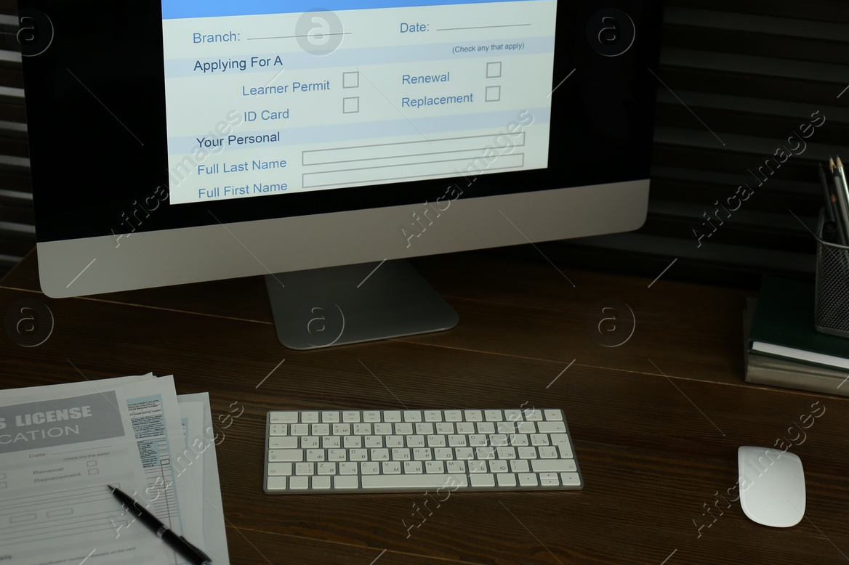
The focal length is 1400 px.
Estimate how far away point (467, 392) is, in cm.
132.3
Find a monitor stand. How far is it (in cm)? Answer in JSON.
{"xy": [355, 305], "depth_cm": 144.8}
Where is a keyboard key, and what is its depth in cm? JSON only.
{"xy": [414, 481], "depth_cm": 119.5}
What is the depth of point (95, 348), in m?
1.358
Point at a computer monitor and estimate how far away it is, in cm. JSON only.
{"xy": [331, 51], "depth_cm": 131.5}
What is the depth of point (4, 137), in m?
1.632
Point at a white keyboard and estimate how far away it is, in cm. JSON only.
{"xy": [419, 450], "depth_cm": 122.6}
